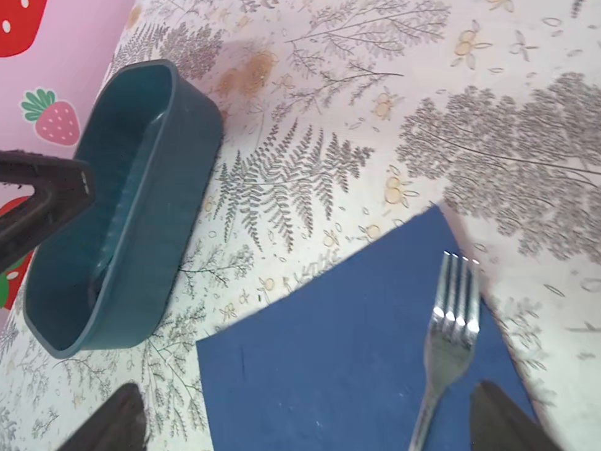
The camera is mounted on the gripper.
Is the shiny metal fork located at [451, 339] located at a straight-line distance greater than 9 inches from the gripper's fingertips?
No.
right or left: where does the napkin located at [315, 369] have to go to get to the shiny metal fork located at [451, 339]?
Right.
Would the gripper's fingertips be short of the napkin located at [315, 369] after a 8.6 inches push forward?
No.
